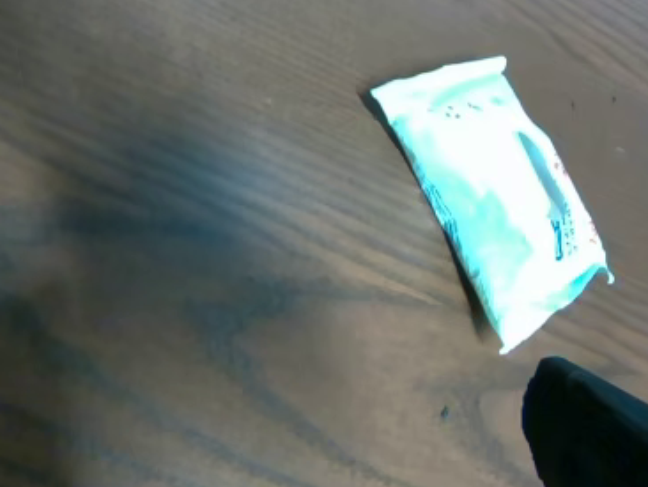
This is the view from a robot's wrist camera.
Are my fingertips within 30 cm of the white wipes pack at pixel (493, 176)? Reply YES or NO. Answer: YES
